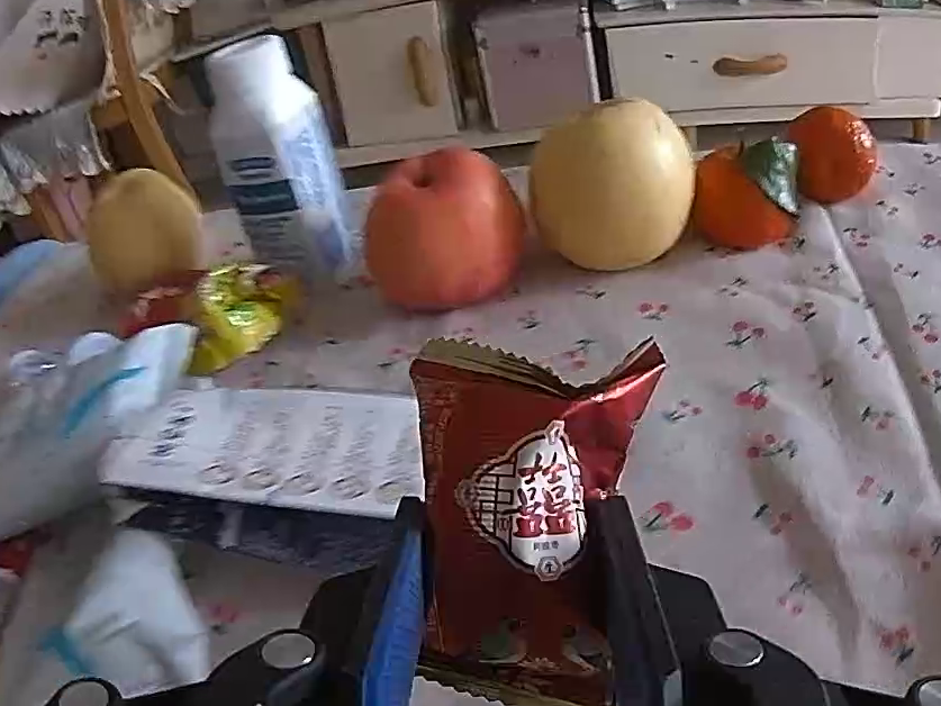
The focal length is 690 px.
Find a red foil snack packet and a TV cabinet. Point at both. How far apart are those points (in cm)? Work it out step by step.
Red foil snack packet: pixel (523, 512), depth ≈ 10.6 cm
TV cabinet: pixel (742, 51), depth ≈ 117.7 cm
Gap in the image plane ≈ 71.3 cm
Depth gap = 117.7 - 10.6 = 107.1 cm
Distance = sqrt(gap in the image plane^2 + depth gap^2) = sqrt(71.3^2 + 107.1^2) = 128.7 cm
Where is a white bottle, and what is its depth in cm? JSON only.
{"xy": [276, 163], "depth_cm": 31.1}
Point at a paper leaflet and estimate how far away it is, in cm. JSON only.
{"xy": [281, 455], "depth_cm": 20.4}
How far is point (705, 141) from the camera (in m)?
1.34
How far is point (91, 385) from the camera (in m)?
0.25
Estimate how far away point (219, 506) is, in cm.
19.8
